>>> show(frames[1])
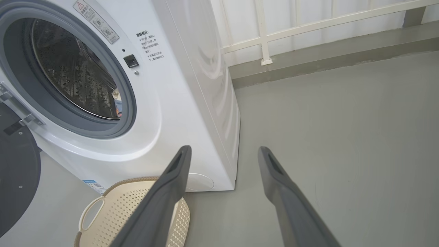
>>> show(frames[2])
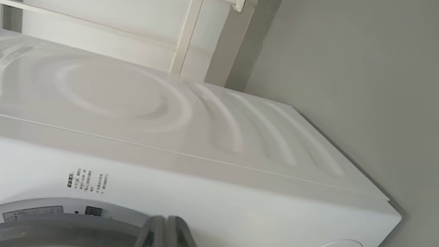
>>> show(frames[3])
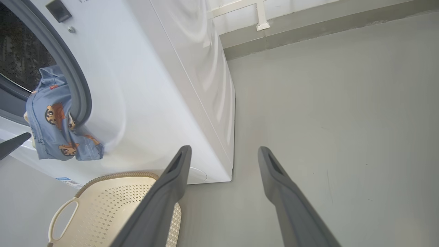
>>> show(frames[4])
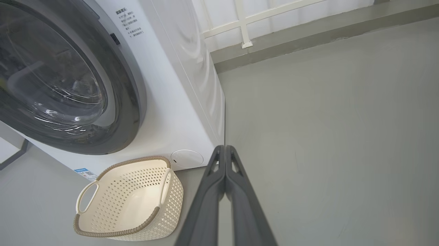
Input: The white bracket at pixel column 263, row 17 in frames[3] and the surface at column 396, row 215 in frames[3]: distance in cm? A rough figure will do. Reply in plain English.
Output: The white bracket at pixel column 263, row 17 in frames[3] and the surface at column 396, row 215 in frames[3] sit about 87 cm from each other.
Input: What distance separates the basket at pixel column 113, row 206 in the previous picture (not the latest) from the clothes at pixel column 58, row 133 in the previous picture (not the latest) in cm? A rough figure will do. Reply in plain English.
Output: Straight-line distance, the basket at pixel column 113, row 206 in the previous picture (not the latest) to the clothes at pixel column 58, row 133 in the previous picture (not the latest): 30 cm.
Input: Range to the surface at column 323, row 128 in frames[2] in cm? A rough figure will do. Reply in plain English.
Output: The surface at column 323, row 128 in frames[2] has a depth from the camera of 73 cm.
